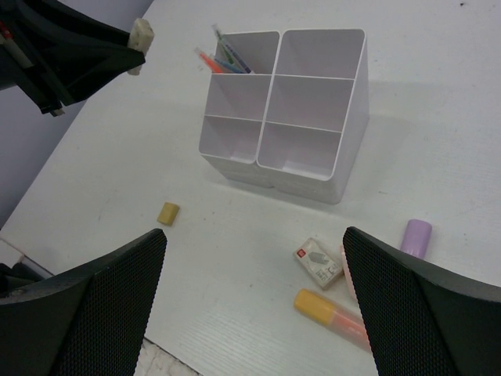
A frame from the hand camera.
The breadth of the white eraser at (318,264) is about 2.9 cm.
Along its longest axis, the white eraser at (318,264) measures 5.2 cm.
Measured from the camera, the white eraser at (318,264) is 34.2 cm away.
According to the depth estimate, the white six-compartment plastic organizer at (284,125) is 34.8 cm from the camera.
